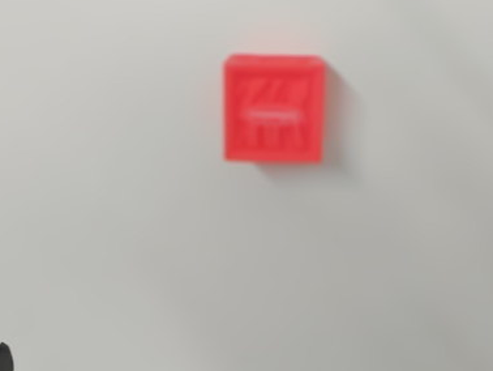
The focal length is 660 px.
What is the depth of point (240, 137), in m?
0.35
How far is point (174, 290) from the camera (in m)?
0.43
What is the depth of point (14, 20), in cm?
38.3
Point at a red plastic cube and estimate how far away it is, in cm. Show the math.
Pixel: (274, 94)
Endpoints: (273, 161), (275, 56)
Span in the image = sqrt((275 - 273)**2 + (161 - 56)**2) = 105 px
Physical span ~ 5.7 cm
Distance from the camera = focal length * physical span / span in the image = 660 * 5.7 / 105 = 35.8 cm
